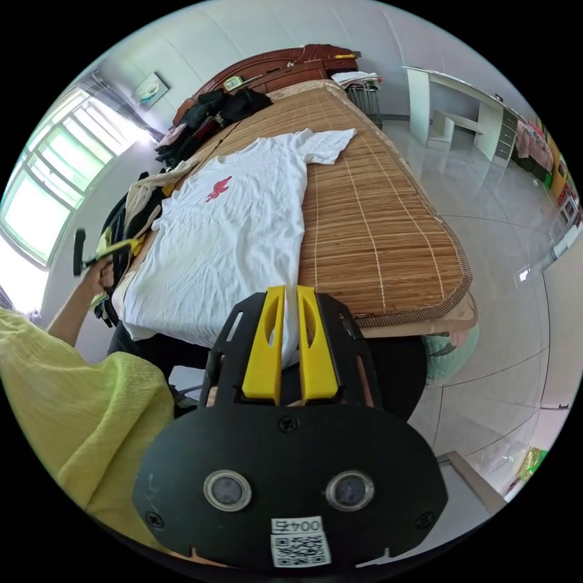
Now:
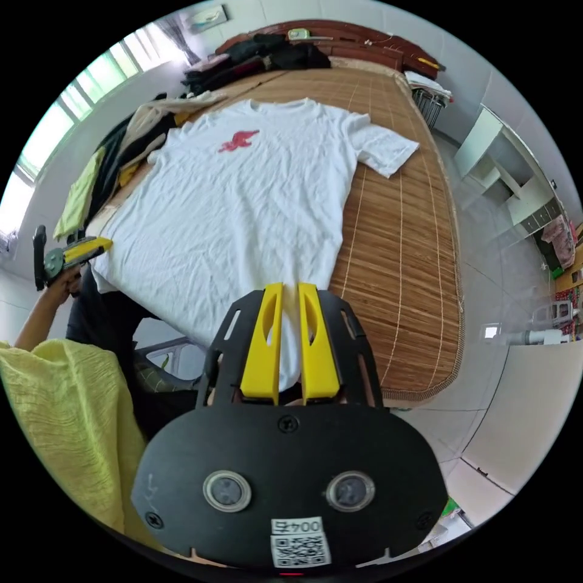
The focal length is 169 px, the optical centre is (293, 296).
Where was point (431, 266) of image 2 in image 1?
[393, 205]
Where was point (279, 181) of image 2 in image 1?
[255, 201]
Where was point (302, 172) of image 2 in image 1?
[269, 189]
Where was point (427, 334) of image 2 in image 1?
[411, 247]
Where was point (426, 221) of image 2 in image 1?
[377, 178]
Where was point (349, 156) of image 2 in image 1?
[299, 163]
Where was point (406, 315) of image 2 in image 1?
[381, 240]
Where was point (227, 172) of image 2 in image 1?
[216, 212]
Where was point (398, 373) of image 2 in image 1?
[397, 292]
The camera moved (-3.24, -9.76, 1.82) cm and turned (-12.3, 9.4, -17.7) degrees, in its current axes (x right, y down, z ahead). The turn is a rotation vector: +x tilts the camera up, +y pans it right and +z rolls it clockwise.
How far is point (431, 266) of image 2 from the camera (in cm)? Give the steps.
In image 1: (393, 205)
Lens distortion: too large to triangulate
Depth by eye ≈ 19.2 cm
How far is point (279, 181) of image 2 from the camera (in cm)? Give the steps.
In image 1: (255, 201)
Lens distortion: too large to triangulate
Depth by eye ≈ 24.8 cm
